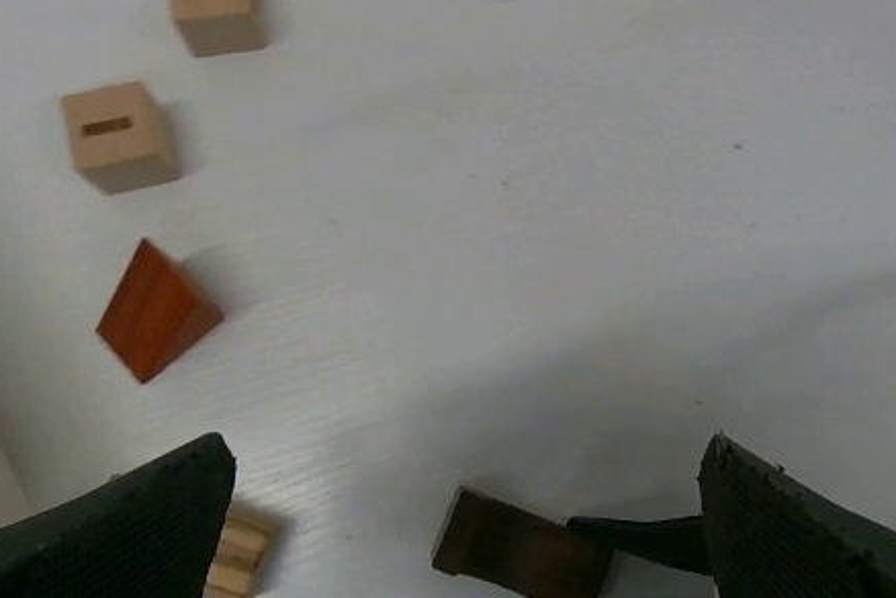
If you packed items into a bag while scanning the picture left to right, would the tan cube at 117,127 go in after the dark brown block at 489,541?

no

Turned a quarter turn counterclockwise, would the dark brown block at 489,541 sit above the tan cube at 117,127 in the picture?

yes

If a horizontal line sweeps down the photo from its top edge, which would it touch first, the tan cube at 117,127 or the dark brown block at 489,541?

the tan cube

